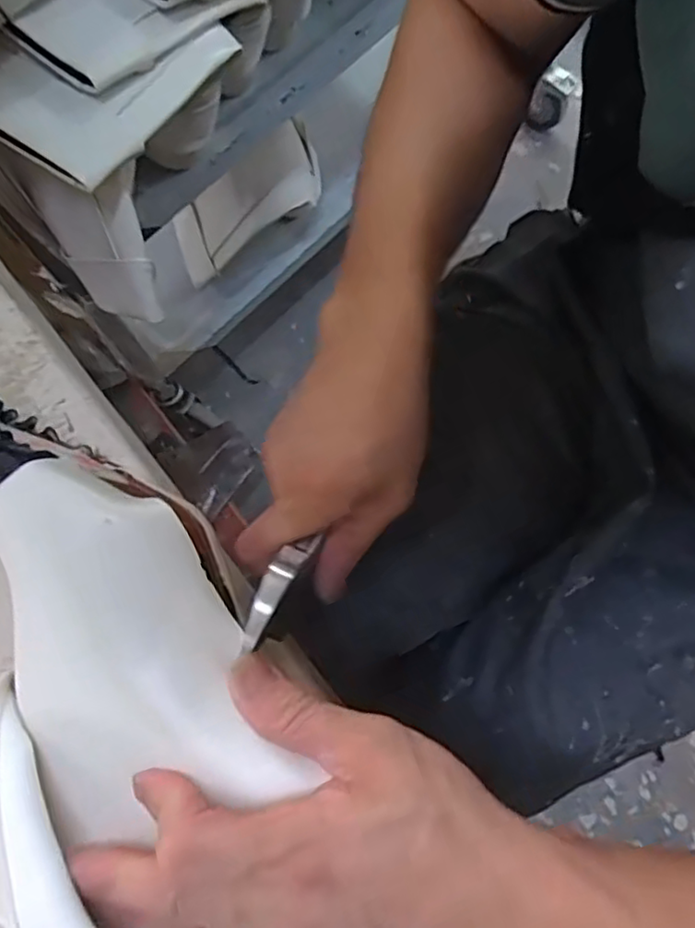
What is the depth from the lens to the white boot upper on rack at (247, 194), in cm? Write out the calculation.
Edge pixels: (180, 251), (315, 153)
Real size parallel to the image plane ≈ 20.8 cm
Size in the image = √((315 − 180)² + (251 − 153)²) = 167 px
Focal length ≈ 640 px
Distance from the camera = focal length × real size ÷ size in the image = 640 × 20.8 ÷ 167 = 79.7 cm
